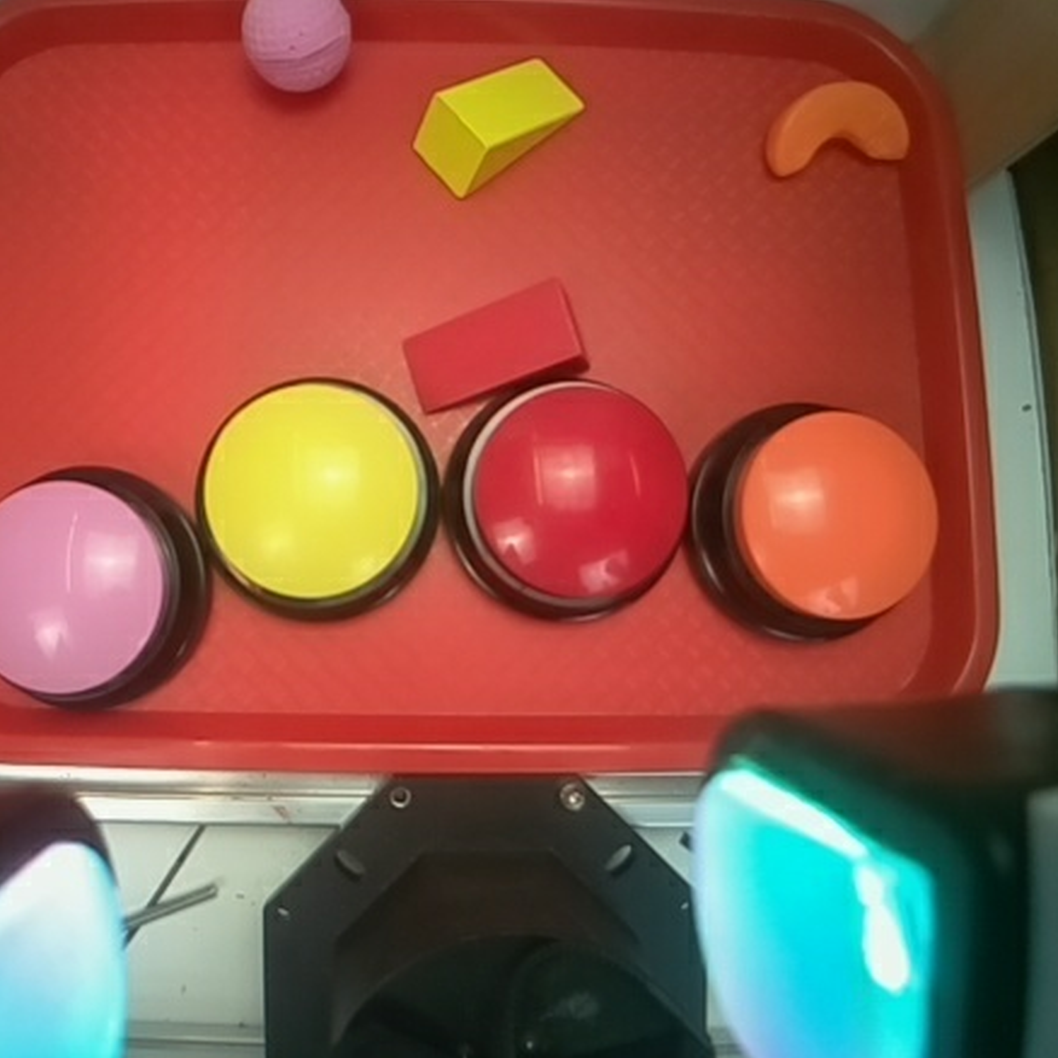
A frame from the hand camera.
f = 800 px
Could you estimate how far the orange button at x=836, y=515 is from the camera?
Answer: 26.8 cm.
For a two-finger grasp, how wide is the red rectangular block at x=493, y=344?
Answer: I'd estimate 3.3 cm.
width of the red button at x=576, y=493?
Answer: That'd be about 7.9 cm.
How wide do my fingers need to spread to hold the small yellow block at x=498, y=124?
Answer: About 3.3 cm.
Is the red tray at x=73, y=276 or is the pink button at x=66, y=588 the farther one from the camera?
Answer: The red tray is further.
